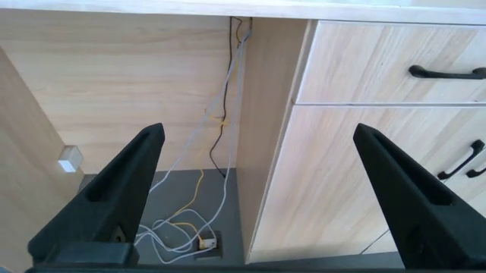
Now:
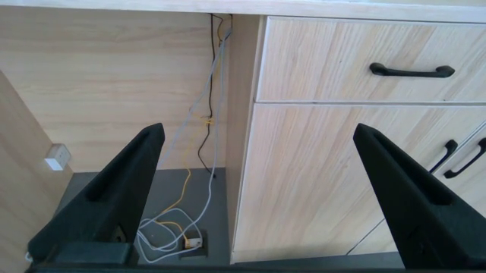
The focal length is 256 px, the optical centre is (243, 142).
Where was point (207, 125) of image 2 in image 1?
[221, 126]
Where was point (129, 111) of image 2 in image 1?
[143, 112]
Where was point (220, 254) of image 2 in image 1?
[234, 254]
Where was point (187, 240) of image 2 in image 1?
[202, 241]
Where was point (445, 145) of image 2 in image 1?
[471, 145]
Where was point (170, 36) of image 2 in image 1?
[188, 37]
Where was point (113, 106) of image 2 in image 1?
[128, 107]
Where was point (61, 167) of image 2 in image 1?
[73, 169]
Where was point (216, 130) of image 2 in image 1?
[229, 131]
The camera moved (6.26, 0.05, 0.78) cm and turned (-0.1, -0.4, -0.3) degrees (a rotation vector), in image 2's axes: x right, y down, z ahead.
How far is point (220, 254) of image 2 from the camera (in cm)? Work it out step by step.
In image 1: (234, 254)
Lens distortion: small
With the camera's turn undone = (234, 254) rotated by (0.1, 0.4, 0.3) degrees = (235, 253)
Parallax in x = 235 − 220 = 15 px
Pixels from centre = 235 − 243 = -8 px
Depth = (focal length × move right − pixels from centre × move ahead) ÷ parallax = (256 × 6.26 − (-8) × 0.78) ÷ 15 = (1602.56 − (-6.24)) ÷ 15 = 1608.8 ÷ 15 = 107.3 cm
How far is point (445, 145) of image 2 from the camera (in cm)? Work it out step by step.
In image 1: (471, 145)
Lens distortion: small
With the camera's turn undone = (471, 145) rotated by (0.1, 0.4, 0.3) degrees = (474, 146)
Parallax in x = 474 − 445 = 29 px
Pixels from centre = 474 − 243 = 231 px
Depth = (focal length × move right − pixels from centre × move ahead) ÷ parallax = (256 × 6.26 − 231 × 0.78) ÷ 29 = (1602.56 − 180.18) ÷ 29 = 1422.38 ÷ 29 = 49.0 cm
